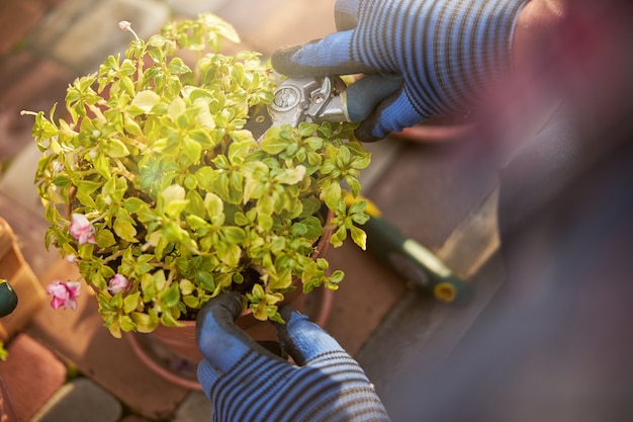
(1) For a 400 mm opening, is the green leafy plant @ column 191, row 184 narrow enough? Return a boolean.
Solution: true
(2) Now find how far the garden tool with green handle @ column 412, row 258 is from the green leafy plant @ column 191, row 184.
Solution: approximately 325 mm
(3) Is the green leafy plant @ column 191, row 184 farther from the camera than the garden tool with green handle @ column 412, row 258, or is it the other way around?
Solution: the garden tool with green handle
